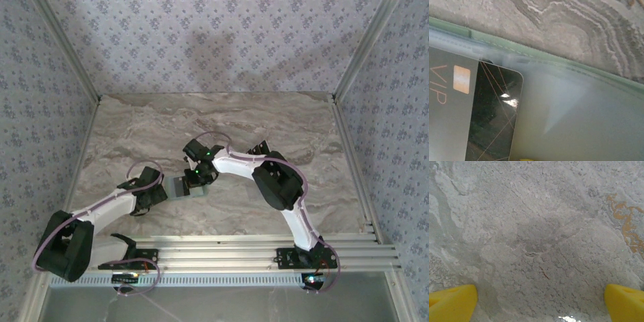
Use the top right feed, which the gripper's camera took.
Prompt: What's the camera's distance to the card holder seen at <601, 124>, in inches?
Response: 3.1 inches.

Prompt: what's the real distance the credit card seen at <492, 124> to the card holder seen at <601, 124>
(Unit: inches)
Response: 1.9 inches.

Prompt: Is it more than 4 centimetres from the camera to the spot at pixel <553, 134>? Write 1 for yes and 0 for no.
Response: 1

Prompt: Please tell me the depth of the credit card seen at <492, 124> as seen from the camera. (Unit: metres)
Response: 0.094 metres.

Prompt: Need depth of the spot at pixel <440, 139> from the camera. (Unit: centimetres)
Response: 11.0 centimetres.

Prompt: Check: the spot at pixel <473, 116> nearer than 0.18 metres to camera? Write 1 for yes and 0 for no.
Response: 1

